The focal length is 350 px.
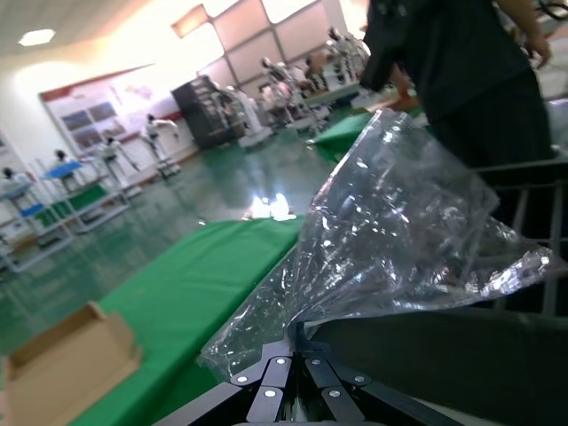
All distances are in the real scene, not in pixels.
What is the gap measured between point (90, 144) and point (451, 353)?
8.427 meters

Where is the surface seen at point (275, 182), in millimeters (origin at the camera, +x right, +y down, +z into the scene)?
(-81, -391, 4679)

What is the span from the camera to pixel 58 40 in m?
6.996

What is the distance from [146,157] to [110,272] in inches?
176.63

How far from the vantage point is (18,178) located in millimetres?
5907

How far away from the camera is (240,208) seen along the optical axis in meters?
4.299

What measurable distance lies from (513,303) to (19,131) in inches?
331.58

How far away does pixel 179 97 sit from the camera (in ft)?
27.065

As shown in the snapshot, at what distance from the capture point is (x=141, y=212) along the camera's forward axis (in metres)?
6.142

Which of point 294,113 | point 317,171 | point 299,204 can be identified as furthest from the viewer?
point 294,113

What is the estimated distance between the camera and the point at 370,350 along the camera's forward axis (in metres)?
0.418

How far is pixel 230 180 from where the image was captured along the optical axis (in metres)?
5.675

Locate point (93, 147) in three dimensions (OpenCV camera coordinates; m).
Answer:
(-4.053, -1.377, 7.457)

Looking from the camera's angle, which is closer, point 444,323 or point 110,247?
point 444,323

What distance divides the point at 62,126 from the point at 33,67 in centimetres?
123.4

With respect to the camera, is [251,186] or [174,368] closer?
[174,368]

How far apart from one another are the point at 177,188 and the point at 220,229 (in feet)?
19.025

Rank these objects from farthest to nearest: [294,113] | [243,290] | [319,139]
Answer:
[294,113]
[319,139]
[243,290]

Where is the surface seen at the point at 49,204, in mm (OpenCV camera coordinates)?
(-3973, -120, 5897)

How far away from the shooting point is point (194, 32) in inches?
319.16

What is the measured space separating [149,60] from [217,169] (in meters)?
3.609

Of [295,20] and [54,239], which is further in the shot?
[295,20]

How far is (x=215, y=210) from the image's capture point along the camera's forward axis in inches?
180.83
